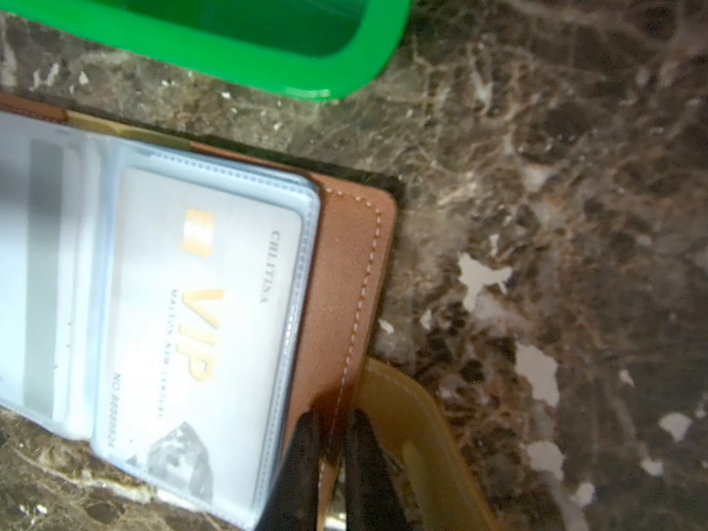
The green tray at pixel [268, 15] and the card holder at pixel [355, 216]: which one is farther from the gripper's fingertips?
the green tray
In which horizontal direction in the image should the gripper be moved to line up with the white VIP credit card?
left
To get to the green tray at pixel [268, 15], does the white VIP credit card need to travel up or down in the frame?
up
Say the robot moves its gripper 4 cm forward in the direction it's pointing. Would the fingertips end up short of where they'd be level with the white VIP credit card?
no
